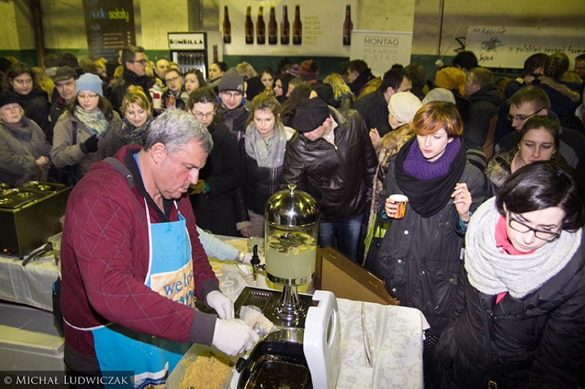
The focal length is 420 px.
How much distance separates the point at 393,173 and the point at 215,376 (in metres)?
1.40

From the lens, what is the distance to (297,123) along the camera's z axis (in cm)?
278

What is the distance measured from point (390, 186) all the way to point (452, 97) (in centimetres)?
163

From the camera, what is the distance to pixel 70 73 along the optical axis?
163 inches

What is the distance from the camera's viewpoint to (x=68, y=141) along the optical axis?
352 cm

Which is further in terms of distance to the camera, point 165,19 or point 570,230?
point 165,19

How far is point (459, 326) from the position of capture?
1672mm

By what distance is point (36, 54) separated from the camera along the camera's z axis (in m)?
9.52

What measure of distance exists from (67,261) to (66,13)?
9.84 metres

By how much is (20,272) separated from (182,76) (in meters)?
5.30

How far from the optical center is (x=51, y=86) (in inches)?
204

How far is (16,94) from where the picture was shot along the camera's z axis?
170 inches

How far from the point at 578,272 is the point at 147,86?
5444mm

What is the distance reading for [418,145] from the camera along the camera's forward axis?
2232 mm

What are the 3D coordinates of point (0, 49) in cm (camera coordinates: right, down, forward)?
(-610, -304, 866)

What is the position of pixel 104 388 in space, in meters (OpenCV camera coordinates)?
(-0.74, 0.76, 1.63)

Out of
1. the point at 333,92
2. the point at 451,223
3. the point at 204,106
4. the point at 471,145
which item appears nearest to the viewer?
the point at 451,223

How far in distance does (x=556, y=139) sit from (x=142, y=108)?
9.61 ft

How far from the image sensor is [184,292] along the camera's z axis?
1698 millimetres

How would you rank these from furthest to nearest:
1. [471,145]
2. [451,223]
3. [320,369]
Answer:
[471,145]
[451,223]
[320,369]

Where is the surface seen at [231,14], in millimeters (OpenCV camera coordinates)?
(-1195, -3511, 8070)

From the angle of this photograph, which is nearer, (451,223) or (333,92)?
(451,223)

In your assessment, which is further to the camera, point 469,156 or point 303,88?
point 303,88
